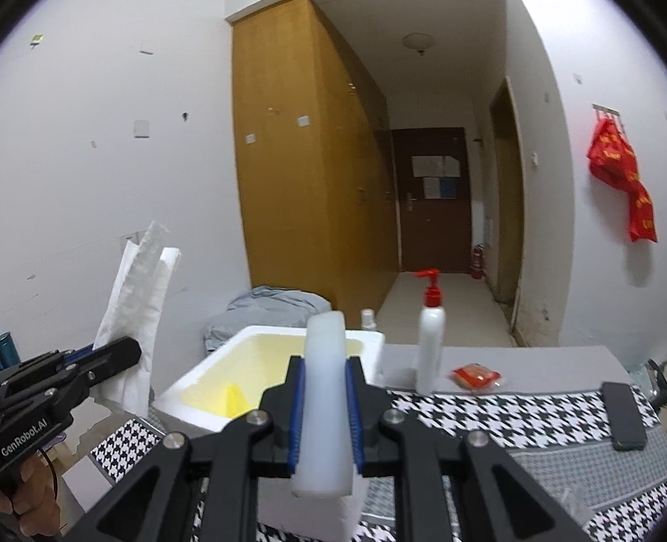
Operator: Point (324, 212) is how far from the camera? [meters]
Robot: around 1.455 m
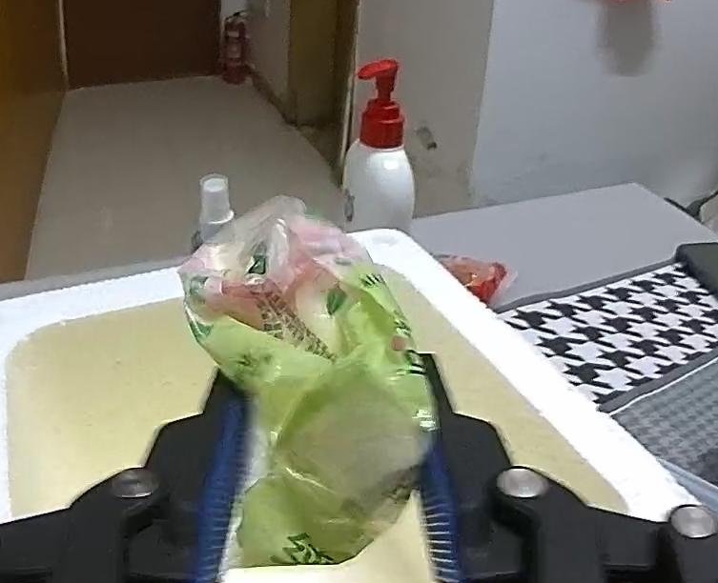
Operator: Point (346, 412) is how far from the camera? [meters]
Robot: around 0.091 m
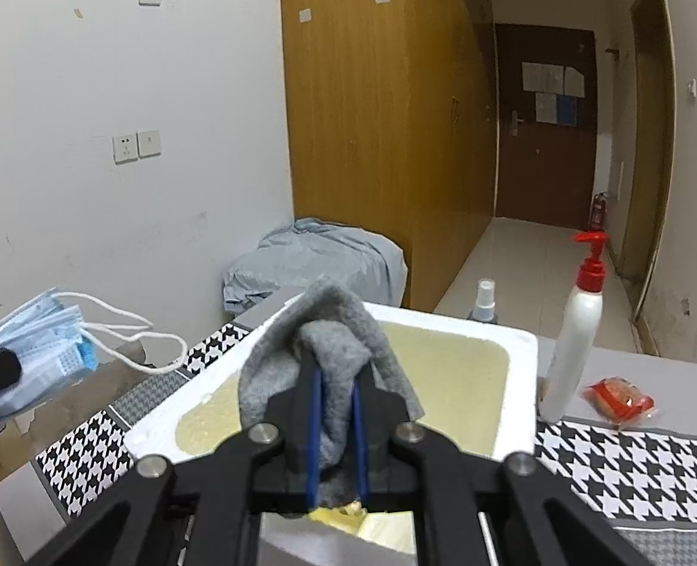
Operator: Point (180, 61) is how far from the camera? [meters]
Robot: around 0.968 m
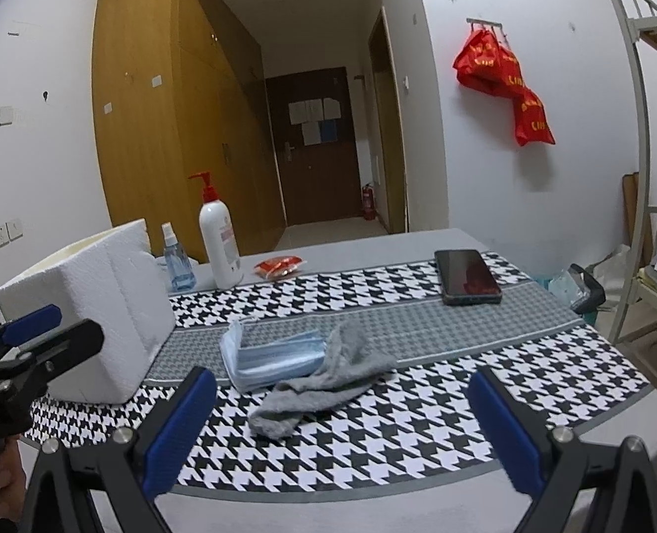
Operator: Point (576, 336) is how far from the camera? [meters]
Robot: around 0.238 m
